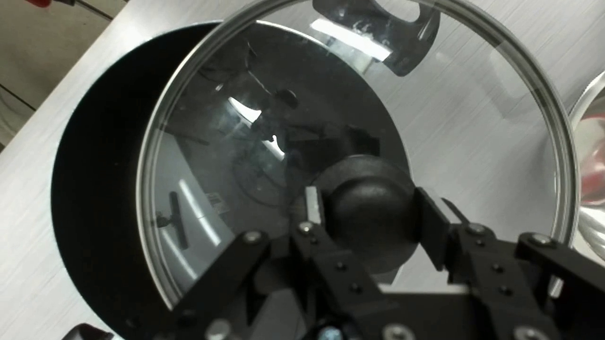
### Where along the depth axis is the spot at (65, 22), counting from the camera? [centimetres] Tell me briefly.
Looks like 122.6 cm.

### nearer the camera? the spot at (65, 121) or the spot at (99, 303)
Tell me briefly.
Pretty sure it's the spot at (99, 303).

### Check whether the distance from the camera to the spot at (410, 92) is below 20 cm. (yes/no)
No

### does the spot at (69, 222) sit closer to the lens than the spot at (85, 312) does
(yes/no)
Yes

### How far is the spot at (414, 283) from where the picture was taken? [centimetres] Tell me briefly.
36.4 cm, roughly.

### dist the spot at (414, 283) to the spot at (410, 92)? [centimetres] Tell me briefly.
I get 19.7 cm.

